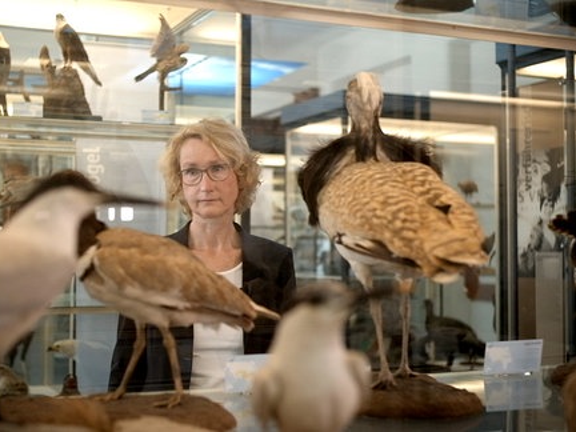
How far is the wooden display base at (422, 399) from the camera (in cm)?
135.0
